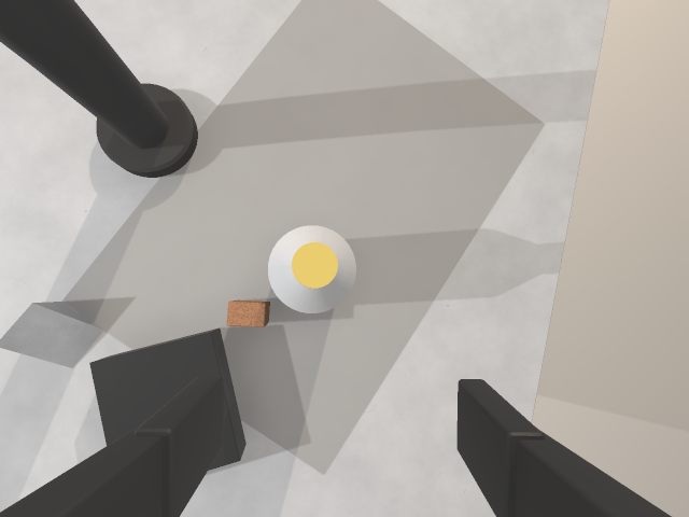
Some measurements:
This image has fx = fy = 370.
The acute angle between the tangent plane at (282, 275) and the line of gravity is 36°.
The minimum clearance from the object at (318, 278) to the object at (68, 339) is 7 inches.
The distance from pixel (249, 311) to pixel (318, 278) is 4 inches.
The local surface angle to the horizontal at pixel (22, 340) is 43°.
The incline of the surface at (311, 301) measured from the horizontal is 54°.
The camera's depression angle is 82°.
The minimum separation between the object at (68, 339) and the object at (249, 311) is 5 inches.
